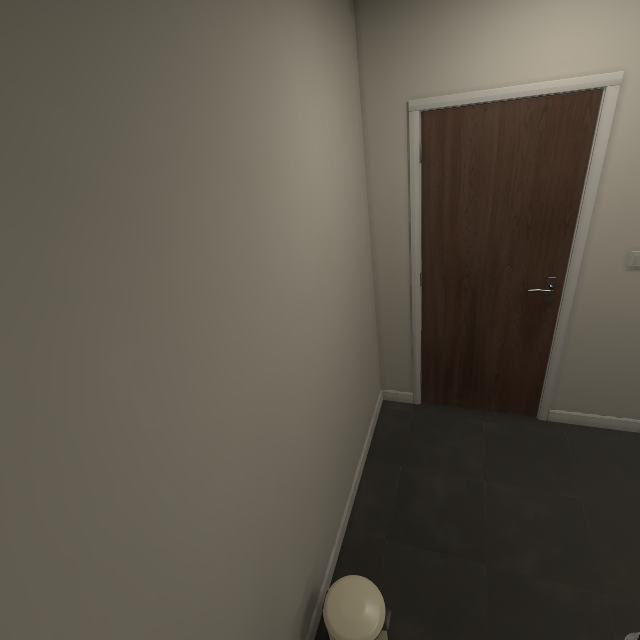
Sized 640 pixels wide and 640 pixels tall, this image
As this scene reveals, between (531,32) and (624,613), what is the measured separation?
2.58 m

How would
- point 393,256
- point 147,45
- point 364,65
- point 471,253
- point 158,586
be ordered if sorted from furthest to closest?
point 393,256, point 471,253, point 364,65, point 158,586, point 147,45

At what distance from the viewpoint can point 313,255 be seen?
60.24 inches

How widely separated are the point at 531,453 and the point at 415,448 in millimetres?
718

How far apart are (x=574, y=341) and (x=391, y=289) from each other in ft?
3.72

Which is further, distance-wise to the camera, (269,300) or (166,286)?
(269,300)

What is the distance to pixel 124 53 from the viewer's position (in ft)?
2.17

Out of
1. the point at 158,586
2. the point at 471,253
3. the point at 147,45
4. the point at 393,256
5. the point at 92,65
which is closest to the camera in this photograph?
the point at 92,65

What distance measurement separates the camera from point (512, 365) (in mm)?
2547

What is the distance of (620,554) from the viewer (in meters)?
1.90

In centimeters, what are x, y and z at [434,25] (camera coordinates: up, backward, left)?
(135.3, -177.4, -52.6)

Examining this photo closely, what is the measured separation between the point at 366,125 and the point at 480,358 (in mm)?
1632

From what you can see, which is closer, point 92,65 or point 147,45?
point 92,65

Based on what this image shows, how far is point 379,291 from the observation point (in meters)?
2.58

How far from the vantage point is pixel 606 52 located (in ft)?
5.37

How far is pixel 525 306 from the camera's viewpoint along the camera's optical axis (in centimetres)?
231.5

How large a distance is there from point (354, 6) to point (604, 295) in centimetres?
197.8

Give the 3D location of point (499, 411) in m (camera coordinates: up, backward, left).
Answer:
(-0.657, -2.772, -1.288)

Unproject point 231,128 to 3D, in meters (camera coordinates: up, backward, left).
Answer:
(0.478, -0.964, 0.221)

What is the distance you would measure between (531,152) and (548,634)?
7.234 feet

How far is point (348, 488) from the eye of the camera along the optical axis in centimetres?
225.5

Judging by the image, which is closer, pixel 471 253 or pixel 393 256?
pixel 471 253

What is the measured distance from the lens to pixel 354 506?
2.31 m
